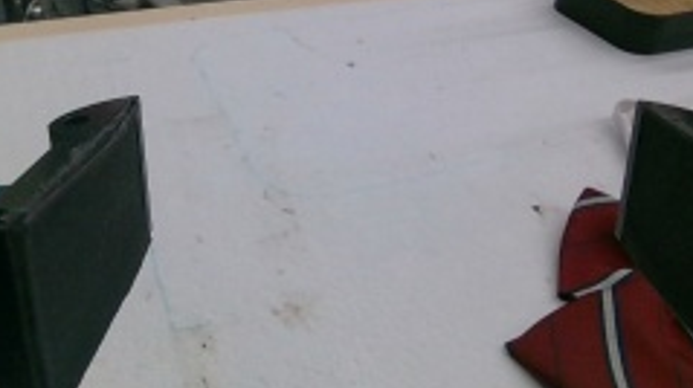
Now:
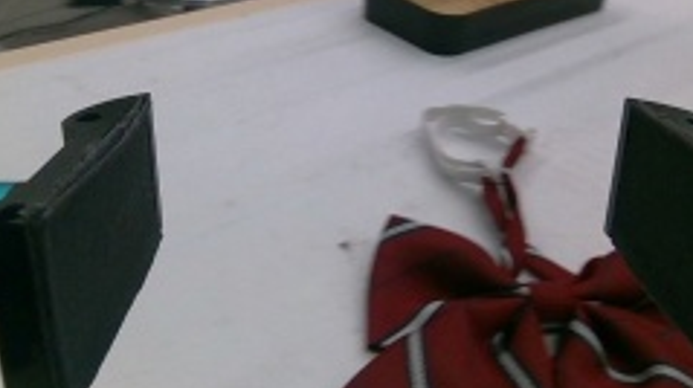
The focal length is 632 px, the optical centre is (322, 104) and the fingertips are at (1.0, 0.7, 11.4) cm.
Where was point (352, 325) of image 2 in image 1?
[544, 275]
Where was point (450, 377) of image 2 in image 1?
[641, 332]
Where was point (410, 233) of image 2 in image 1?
[602, 206]
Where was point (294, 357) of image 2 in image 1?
[492, 290]
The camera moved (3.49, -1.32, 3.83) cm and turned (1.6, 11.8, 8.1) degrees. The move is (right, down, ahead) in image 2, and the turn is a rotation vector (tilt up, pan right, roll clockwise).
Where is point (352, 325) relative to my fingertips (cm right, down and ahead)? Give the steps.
In image 1: (544, 275)
Lens distortion: small
Without the rotation = (544, 275) rotated by (-1.6, -11.8, -8.1) degrees = (429, 262)
Parallax in x = 429 - 352 = 77 px
Pixels from centre = 429 - 322 = 107 px
Depth = (focal length * move right - pixels from centre * move ahead) / parallax = (632 * 3.49 - 107 * 3.83) / 77 = (2205.68 - 409.81) / 77 = 1795.87 / 77 = 23.3 cm
Right of the camera = (x - centre x) * depth / focal length = (352 - 322) * 23.3 / 632 = 1.1 cm
Down from the camera = (y - centre y) * depth / focal length = (325 - 104) * 23.3 / 632 = 8.1 cm
From the fingertips = (right, down, depth) - fingertips = (1.1, 8.1, 23.3) - (1.0, 0.7, 11.4) = (0.1, 7.4, 11.9) cm
If I closed now, would that point be between the fingertips? no
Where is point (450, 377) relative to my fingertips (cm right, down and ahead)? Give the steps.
In image 1: (641, 332)
Lens distortion: small
Without the rotation = (641, 332) rotated by (-1.6, -11.8, -8.1) degrees = (521, 298)
Parallax in y = 298 - 377 = -79 px
Pixels from centre = 298 - 104 = 194 px
Depth = (focal length * move down - pixels from centre * move ahead) / parallax = (632 * (-1.32) - 194 * 3.83) / (-79) = (-834.24 - 743.02) / (-79) = -1577.26 / (-79) = 20.0 cm
Right of the camera = (x - centre x) * depth / focal length = (450 - 322) * 20.0 / 632 = 4.1 cm
Down from the camera = (y - centre y) * depth / focal length = (377 - 104) * 20.0 / 632 = 8.6 cm
From the fingertips = (right, down, depth) - fingertips = (4.1, 8.6, 20.0) - (1.0, 0.7, 11.4) = (3.1, 7.9, 8.6) cm
If I closed now, would that point be between the fingertips? no
